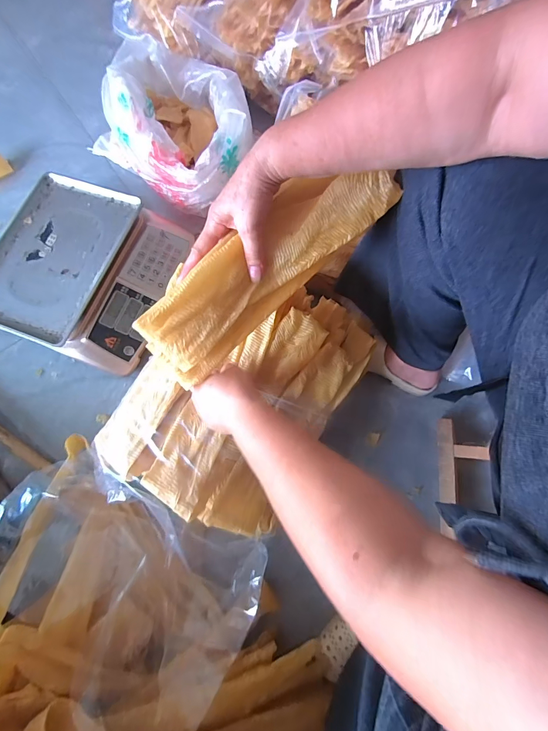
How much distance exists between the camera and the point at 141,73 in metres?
0.758

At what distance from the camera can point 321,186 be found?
14.77 inches

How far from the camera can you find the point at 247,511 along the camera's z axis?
510 millimetres

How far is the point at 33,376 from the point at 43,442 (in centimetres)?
13.7

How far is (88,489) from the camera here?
55.6 cm

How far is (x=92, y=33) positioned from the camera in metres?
0.940

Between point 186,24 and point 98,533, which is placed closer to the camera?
point 98,533

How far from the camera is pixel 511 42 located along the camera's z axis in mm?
212

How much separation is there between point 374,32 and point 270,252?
1.722ft

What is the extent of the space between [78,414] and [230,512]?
0.394 meters

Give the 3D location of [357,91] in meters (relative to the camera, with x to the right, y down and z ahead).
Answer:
(0.070, -0.230, 0.270)

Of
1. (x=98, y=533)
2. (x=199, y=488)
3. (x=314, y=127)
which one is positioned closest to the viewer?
(x=314, y=127)

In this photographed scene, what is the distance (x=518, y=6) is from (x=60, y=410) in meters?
0.829

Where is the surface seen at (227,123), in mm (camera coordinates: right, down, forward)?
(-88, -464, 620)

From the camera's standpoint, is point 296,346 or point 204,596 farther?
point 204,596

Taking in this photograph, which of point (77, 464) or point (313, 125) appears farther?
point (77, 464)

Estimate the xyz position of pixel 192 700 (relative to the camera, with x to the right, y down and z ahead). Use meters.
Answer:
(-0.104, 0.422, 0.467)

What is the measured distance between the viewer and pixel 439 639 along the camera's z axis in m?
0.186

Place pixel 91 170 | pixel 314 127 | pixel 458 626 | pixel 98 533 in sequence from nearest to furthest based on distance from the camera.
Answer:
pixel 458 626, pixel 314 127, pixel 98 533, pixel 91 170

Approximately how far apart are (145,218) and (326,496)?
0.678 m

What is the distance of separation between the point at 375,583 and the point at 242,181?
35.1cm

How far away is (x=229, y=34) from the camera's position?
684mm

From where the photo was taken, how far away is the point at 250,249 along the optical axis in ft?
1.195
